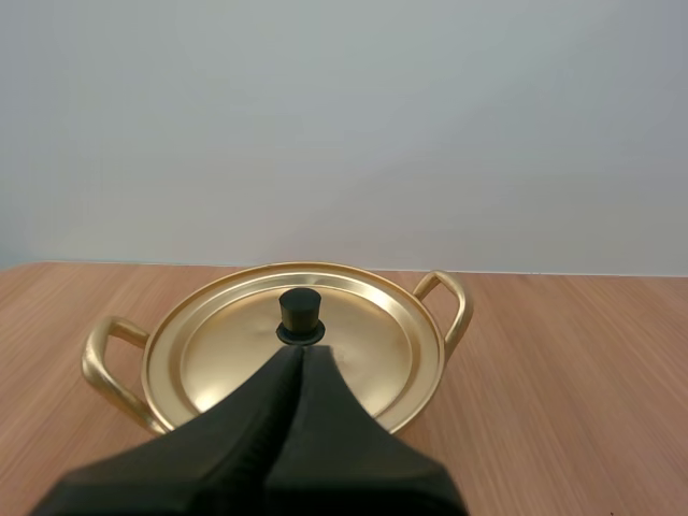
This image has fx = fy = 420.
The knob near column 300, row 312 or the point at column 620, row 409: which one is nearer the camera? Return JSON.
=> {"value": "knob near column 300, row 312"}
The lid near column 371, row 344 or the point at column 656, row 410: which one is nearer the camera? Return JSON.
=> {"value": "lid near column 371, row 344"}
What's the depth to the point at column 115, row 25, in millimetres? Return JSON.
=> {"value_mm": 334}
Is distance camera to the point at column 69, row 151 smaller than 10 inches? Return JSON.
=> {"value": false}
